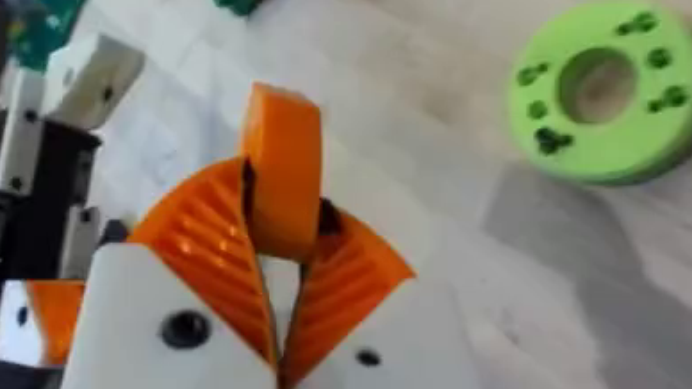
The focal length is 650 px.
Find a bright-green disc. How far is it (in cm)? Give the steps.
Pixel: (621, 147)
Endpoints: (612, 0), (612, 182)
Span in pixels = 182 - 0 = 182 px
True span ≈ 8.6 cm
Depth = focal length × true span / span in pixels = 650 × 8.6 / 182 = 30.7 cm
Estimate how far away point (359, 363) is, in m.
0.142
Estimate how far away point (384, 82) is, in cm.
42.0
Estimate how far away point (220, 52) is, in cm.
56.4
